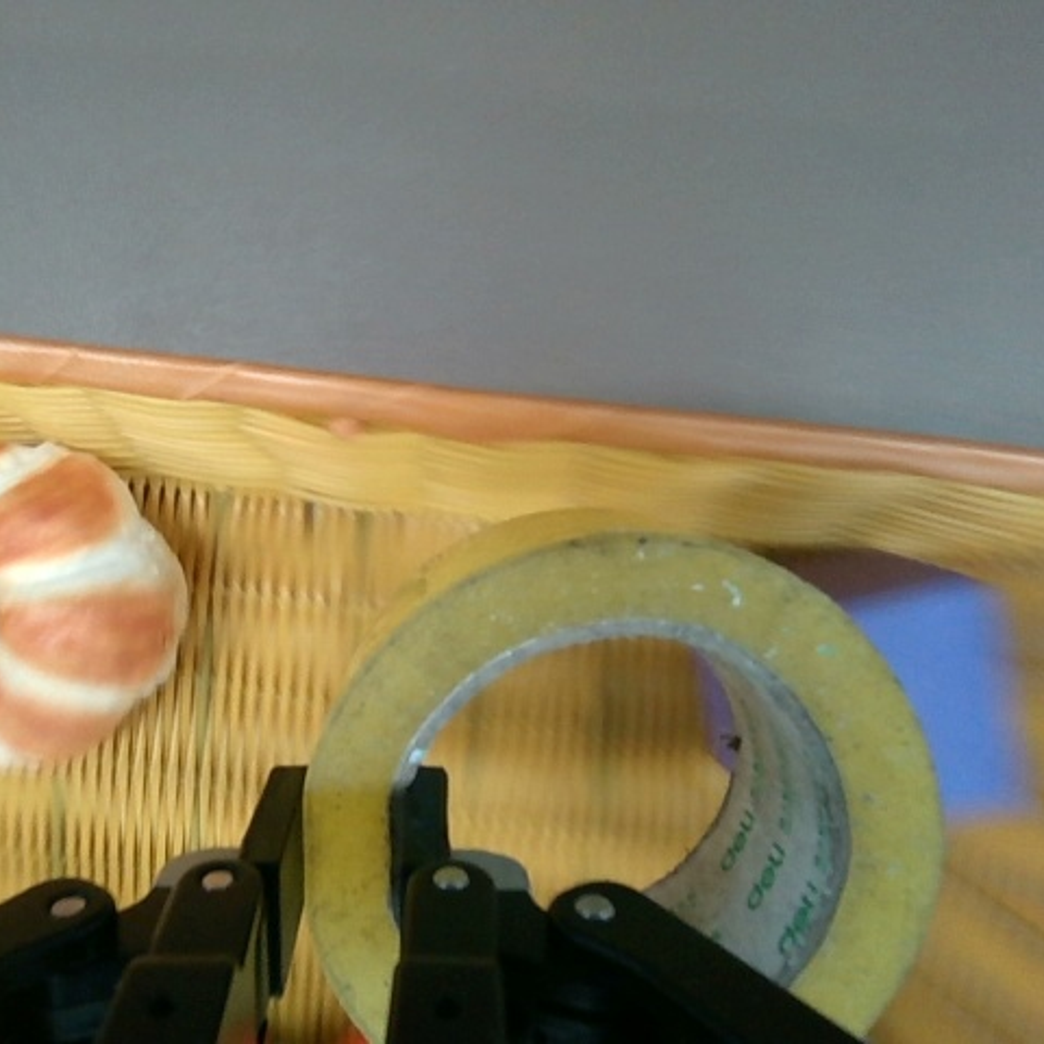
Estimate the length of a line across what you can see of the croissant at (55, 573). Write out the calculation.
Physical span ≈ 9.4 cm
Edge pixels: (42, 765), (65, 448)
Apparent span = sqrt((65 - 42)^2 + (765 - 448)^2) = 318 px
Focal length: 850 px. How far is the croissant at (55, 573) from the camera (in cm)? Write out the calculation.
Depth = focal length * physical span / apparent span = 850 * 9.4 / 318 = 25.1 cm
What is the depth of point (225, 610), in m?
0.28
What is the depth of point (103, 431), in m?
0.25
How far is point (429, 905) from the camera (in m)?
0.11
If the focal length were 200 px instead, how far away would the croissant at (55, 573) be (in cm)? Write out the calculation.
Depth = focal length * physical span / apparent span = 200 * 9.4 / 318 = 5.9 cm
